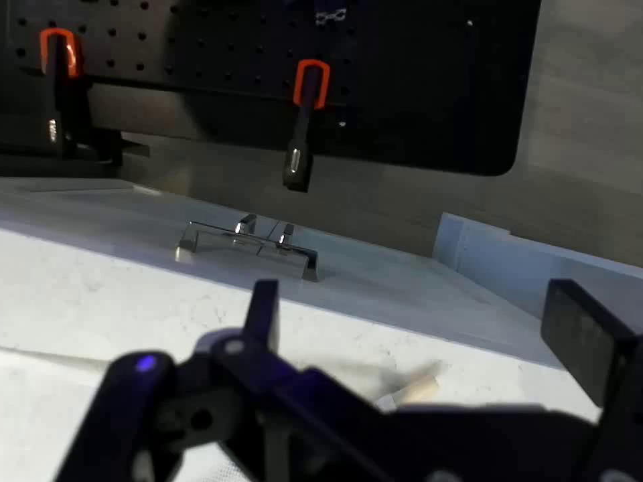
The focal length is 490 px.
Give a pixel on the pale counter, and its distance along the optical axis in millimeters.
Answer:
[86,294], 351 millimeters

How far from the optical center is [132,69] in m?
0.492

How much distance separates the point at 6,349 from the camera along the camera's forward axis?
354mm

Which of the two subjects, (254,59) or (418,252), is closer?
(254,59)

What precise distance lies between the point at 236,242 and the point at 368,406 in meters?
0.473

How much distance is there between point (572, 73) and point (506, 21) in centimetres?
92.2

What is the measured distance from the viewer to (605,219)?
1263 mm

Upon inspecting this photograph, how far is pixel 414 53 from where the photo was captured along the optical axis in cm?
45.5

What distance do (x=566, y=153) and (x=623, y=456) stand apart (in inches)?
52.23

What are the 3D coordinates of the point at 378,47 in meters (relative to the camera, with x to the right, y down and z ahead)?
(0.052, -0.180, 0.457)

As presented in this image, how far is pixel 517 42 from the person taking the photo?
0.446 meters

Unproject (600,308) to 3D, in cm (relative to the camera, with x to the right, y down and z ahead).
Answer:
(7.7, 1.9, 13.6)

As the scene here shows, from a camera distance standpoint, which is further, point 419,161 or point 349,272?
point 349,272

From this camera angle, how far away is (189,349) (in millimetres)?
358

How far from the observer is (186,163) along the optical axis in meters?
1.206

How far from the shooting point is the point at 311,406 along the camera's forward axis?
0.288 feet

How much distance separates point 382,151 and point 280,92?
0.114 metres

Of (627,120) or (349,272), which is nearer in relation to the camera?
(349,272)
